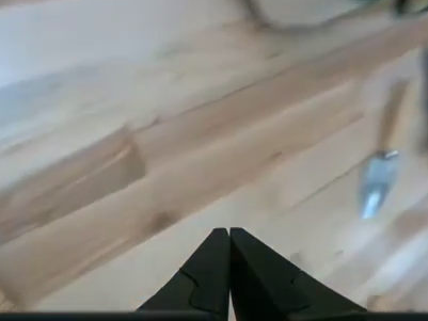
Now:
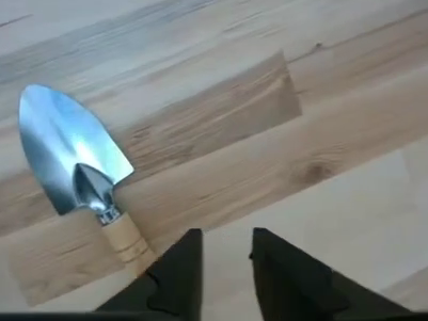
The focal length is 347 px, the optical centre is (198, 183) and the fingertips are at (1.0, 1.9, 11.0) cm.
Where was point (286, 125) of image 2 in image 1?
[135, 184]
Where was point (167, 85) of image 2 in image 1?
[24, 157]
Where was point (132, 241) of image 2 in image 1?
out of view
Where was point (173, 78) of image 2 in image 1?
[30, 150]
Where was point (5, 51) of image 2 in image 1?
out of view
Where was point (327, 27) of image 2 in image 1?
[164, 103]
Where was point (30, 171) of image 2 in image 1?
out of view
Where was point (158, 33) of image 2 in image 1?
[14, 111]
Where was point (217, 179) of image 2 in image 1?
[77, 235]
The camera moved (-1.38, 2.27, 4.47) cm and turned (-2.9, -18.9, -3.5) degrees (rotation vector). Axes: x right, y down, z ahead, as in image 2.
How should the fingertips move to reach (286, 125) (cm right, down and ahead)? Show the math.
In image 1: (135, 184)
Lens distortion: small
Without the rotation = (135, 184) rotated by (2.9, 18.9, 3.5) degrees = (251, 166)
Disparity in y = 166 − 125 = 41 px
Pixels from centre = 166 − 183 = -17 px
Depth = (focal length × move down − pixels from centre × move ahead) / disparity = (347 × 2.27 − (-17) × 4.47) / 41 = (787.69 − (-75.99)) / 41 = 863.68 / 41 = 21.1 cm
Right of the camera = (x − centre x) × depth / focal length = (286 − 198) × 21.1 / 347 = 5.4 cm
Down from the camera = (y − centre y) × depth / focal length = (125 − 183) × 21.1 / 347 = -3.5 cm
Offset = (right, down, depth) − fingertips = (5.4, -3.5, 21.1) − (1.0, 1.9, 11.0) = (4.4, -5.4, 10.1) cm
Between the fingers? no
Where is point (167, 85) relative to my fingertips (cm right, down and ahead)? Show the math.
In image 1: (24, 157)
Lens distortion: small
Without the rotation = (24, 157) rotated by (2.9, 18.9, 3.5) degrees = (152, 136)
Disparity in y = 136 − 85 = 51 px
Pixels from centre = 136 − 183 = -47 px
Depth = (focal length × move down − pixels from centre × move ahead) / disparity = (347 × 2.27 − (-47) × 4.47) / 51 = (787.69 − (-210.09)) / 51 = 997.78 / 51 = 19.6 cm
Right of the camera = (x − centre x) × depth / focal length = (167 − 198) × 19.6 / 347 = -1.8 cm
Down from the camera = (y − centre y) × depth / focal length = (85 − 183) × 19.6 / 347 = -5.5 cm
Offset = (right, down, depth) − fingertips = (-1.8, -5.5, 19.6) − (1.0, 1.9, 11.0) = (-2.8, -7.4, 8.6) cm
Between the fingers? no
